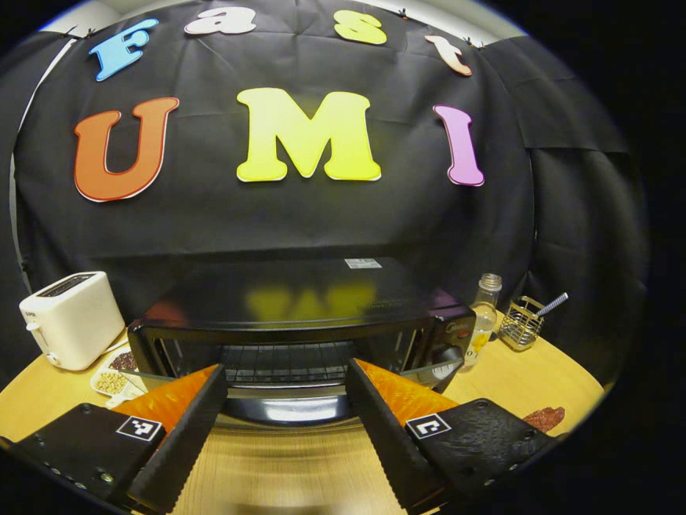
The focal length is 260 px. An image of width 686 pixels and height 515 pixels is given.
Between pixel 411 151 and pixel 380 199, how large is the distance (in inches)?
7.07

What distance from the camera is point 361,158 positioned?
541 mm

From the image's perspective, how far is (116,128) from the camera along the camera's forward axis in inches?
13.29

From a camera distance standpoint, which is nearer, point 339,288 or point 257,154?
point 339,288

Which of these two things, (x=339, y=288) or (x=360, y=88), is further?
(x=360, y=88)

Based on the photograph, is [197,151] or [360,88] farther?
[360,88]

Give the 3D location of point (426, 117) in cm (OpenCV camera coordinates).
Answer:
(26.2, -44.1, 58.1)

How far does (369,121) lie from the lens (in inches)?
20.98

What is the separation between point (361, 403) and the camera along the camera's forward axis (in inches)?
4.45

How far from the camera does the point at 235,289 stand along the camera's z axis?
0.243m

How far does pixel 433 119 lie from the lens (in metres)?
0.587

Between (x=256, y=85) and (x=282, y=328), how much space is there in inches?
23.80

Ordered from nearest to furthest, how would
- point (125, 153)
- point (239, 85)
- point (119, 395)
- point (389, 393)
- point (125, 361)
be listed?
point (389, 393)
point (119, 395)
point (125, 361)
point (125, 153)
point (239, 85)

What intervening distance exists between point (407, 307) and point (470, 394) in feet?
0.822

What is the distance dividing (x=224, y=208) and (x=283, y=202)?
126 mm

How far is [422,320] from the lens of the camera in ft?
0.644

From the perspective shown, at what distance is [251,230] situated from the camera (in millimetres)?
494

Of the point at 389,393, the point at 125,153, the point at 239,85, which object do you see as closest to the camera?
the point at 389,393

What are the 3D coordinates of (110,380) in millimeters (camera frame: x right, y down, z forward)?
(-337, 218, 209)

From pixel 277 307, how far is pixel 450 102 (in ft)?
2.656

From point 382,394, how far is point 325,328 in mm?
82

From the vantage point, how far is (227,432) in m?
0.210

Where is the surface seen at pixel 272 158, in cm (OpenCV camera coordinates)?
(-14.1, -24.3, 48.2)
